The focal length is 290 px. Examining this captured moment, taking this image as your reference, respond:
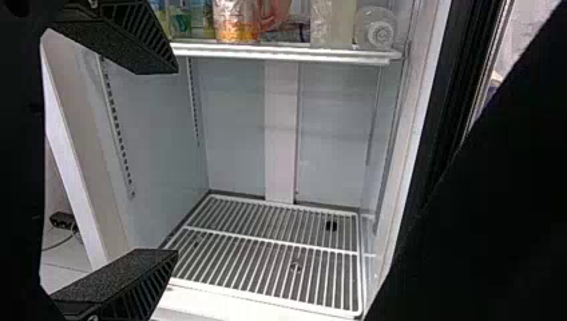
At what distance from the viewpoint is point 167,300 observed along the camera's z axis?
0.567 metres

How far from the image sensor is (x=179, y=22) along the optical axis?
1.493ft

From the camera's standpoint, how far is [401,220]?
12.33 inches

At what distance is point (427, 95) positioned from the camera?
0.864ft

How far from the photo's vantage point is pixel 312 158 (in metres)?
0.813

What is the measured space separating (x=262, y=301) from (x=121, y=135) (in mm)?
410

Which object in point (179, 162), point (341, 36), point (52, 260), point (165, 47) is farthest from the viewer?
point (52, 260)

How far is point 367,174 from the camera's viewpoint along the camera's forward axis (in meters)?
0.733

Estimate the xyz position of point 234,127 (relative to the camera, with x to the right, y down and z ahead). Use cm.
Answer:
(-15.0, -8.9, 81.9)

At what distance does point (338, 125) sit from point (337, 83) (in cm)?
10.7

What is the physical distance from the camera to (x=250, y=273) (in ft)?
2.052

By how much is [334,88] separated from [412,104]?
16.48 inches

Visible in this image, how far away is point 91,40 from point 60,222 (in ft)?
4.631

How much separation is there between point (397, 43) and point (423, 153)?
18.1cm

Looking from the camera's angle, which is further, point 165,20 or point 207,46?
point 165,20

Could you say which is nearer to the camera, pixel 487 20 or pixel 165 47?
pixel 165 47

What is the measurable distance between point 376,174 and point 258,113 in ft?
1.227

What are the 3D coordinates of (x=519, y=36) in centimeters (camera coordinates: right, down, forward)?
(17.5, -9.3, 21.8)

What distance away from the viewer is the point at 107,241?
52.2 cm

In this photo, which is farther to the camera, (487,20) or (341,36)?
(341,36)

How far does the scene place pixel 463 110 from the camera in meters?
0.249

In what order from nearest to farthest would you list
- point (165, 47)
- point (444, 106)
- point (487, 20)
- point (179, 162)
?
point (165, 47), point (487, 20), point (444, 106), point (179, 162)

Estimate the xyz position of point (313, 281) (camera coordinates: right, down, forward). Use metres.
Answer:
(0.054, 0.259, 0.613)
